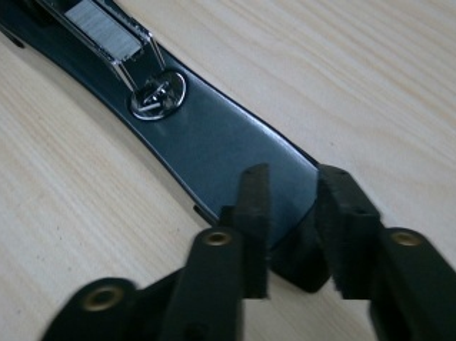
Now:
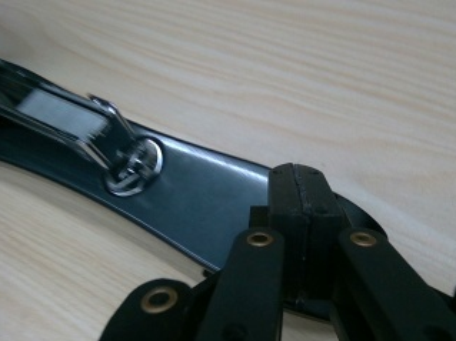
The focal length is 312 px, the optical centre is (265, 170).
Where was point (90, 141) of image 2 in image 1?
[121, 63]
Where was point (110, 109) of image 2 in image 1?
[147, 37]
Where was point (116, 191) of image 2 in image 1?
[137, 113]
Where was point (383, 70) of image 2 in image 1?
[425, 67]
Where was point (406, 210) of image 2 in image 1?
[392, 208]
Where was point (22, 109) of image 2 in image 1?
[69, 13]
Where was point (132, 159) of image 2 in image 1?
[159, 87]
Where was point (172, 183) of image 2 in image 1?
[188, 120]
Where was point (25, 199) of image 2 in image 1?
[58, 95]
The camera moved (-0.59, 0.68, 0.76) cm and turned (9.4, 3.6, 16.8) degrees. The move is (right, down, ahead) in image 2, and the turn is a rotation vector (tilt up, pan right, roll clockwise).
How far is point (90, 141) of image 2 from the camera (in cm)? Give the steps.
In image 1: (121, 63)
Lens distortion: small
Corrected for the turn = (121, 63) rotated by (-9.4, -3.6, -16.8) degrees = (84, 163)
Disparity in y = 163 - 141 = 22 px
Pixels from centre = 163 - 170 = -7 px
Depth = (focal length × move down - pixels from centre × move ahead) / disparity = (312 × 0.68 - (-7) × 0.76) / 22 = (212.16 - (-5.32)) / 22 = 217.48 / 22 = 9.9 cm
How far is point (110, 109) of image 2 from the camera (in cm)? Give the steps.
In image 1: (147, 37)
Lens distortion: small
Corrected for the turn = (147, 37) rotated by (-9.4, -3.6, -16.8) degrees = (104, 131)
Disparity in y = 131 - 109 = 22 px
Pixels from centre = 131 - 170 = -39 px
Depth = (focal length × move down - pixels from centre × move ahead) / disparity = (312 × 0.68 - (-39) × 0.76) / 22 = (212.16 - (-29.64)) / 22 = 241.8 / 22 = 11.0 cm
